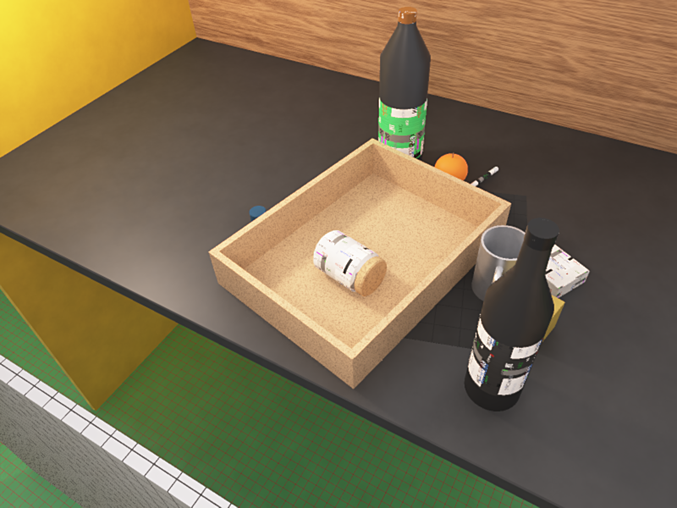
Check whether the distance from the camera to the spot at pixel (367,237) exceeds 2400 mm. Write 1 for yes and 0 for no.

0

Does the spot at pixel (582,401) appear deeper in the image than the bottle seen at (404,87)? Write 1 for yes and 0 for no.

0

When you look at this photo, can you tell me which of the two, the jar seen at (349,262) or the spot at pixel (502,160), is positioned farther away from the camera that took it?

the spot at pixel (502,160)

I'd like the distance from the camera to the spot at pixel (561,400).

725 mm

